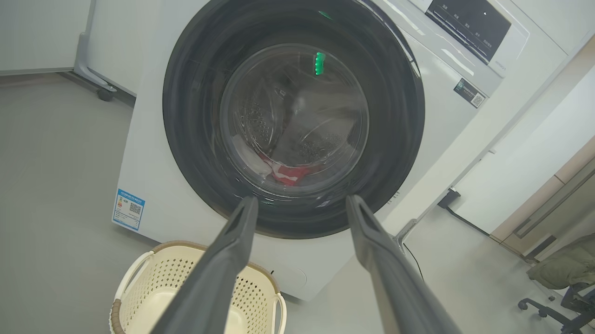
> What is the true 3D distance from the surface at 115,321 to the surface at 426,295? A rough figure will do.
0.42 metres
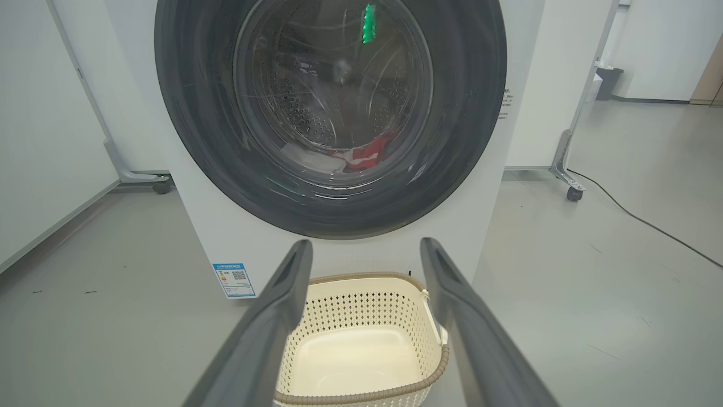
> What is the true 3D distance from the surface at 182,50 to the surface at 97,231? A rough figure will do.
0.92 metres
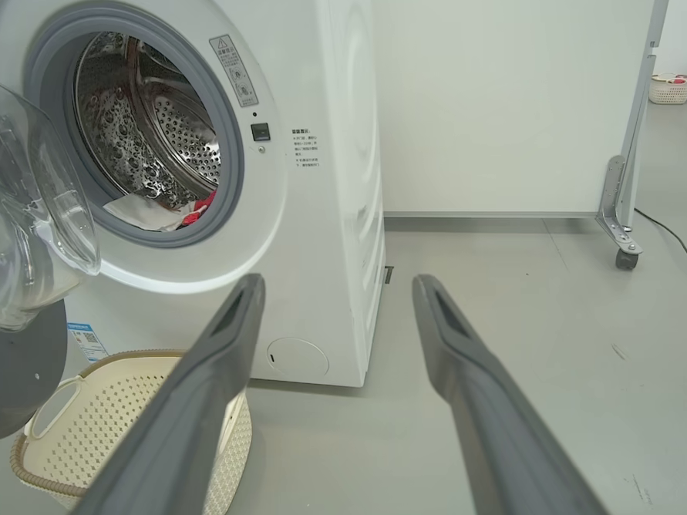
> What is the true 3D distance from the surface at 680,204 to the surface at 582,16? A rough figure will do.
0.57 metres
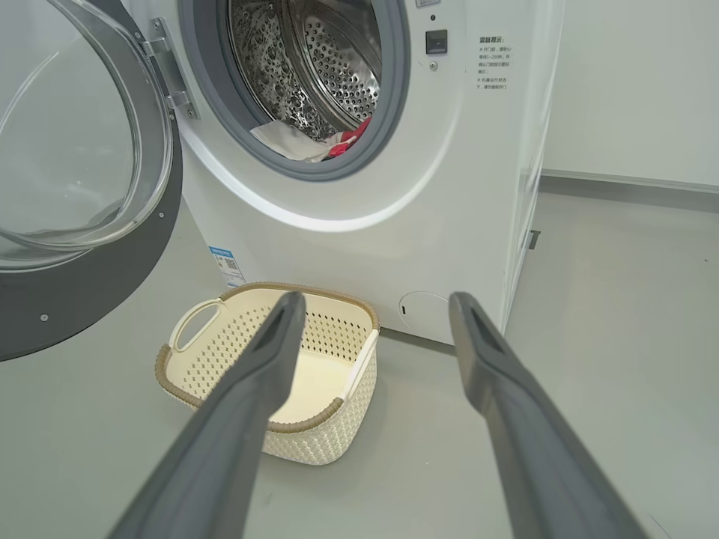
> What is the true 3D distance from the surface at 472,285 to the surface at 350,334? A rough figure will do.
0.19 metres
